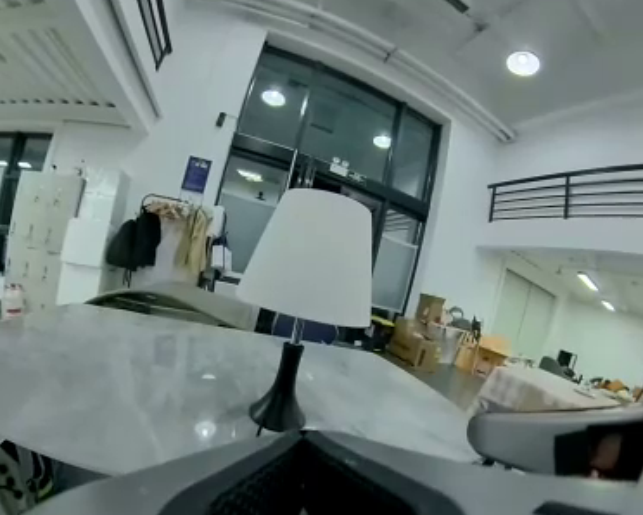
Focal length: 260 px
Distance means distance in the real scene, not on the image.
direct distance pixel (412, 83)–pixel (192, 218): 425cm
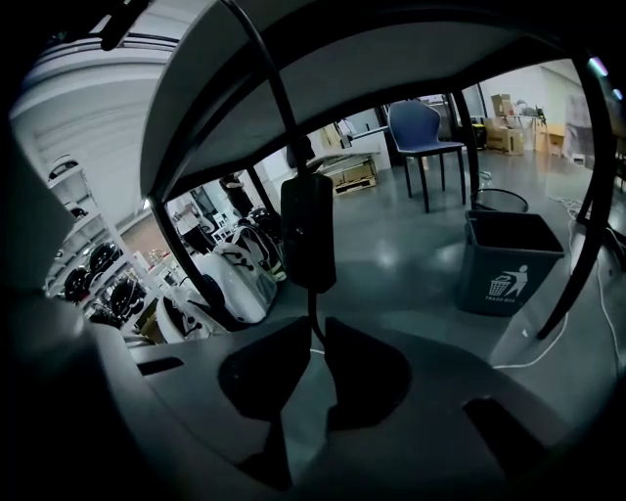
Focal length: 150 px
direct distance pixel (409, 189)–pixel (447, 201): 34cm
